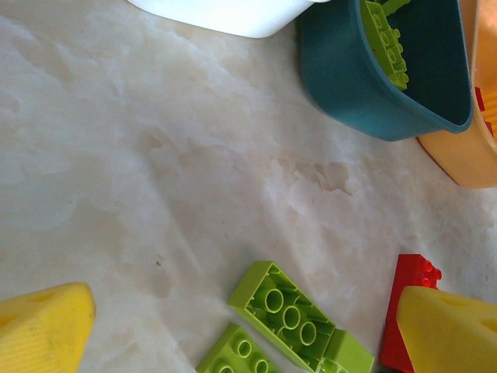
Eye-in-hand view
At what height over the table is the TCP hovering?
about 8.3 centimeters
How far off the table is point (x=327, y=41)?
about 4.1 centimeters
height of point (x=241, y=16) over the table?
about 2.8 centimeters
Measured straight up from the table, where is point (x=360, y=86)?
about 5.1 centimeters
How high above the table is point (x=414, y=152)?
about 0.0 centimeters
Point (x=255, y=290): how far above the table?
about 2.2 centimeters
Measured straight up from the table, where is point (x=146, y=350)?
about 0.0 centimeters
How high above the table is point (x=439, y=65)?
about 4.6 centimeters
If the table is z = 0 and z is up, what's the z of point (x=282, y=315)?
about 2.1 centimeters
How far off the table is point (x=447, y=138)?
about 3.2 centimeters
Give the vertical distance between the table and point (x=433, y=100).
about 3.8 centimeters
